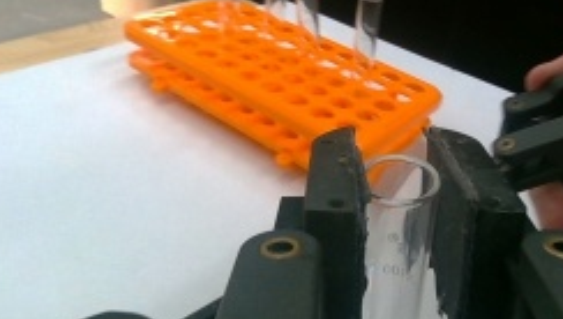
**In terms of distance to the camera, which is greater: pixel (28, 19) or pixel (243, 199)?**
Pixel (28, 19).

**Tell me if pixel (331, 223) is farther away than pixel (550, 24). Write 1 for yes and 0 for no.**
0

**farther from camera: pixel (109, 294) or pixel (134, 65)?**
Pixel (134, 65).

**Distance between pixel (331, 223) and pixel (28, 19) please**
94.7 inches.

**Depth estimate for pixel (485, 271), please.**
2.9 inches.

